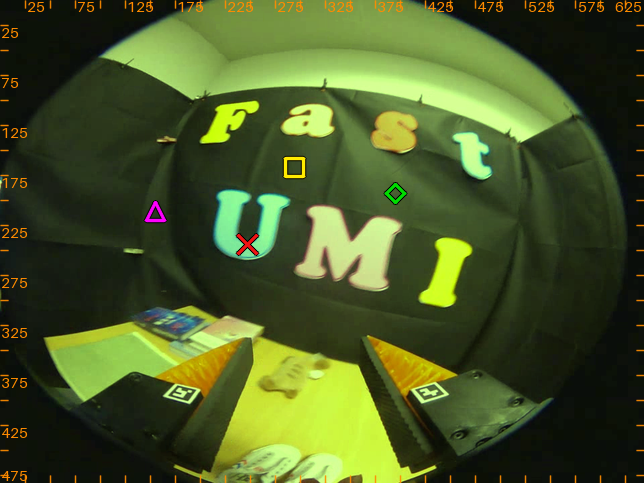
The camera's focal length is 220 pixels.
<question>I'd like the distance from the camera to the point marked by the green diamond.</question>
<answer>around 0.797 metres</answer>
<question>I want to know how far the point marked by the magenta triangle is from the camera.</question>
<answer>around 0.909 metres</answer>
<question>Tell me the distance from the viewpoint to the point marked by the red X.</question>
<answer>around 0.863 metres</answer>
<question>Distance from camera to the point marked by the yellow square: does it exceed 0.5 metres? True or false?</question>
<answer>true</answer>
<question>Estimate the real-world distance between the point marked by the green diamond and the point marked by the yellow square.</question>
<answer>around 0.419 metres</answer>
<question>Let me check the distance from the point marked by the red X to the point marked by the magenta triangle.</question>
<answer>around 0.607 metres</answer>
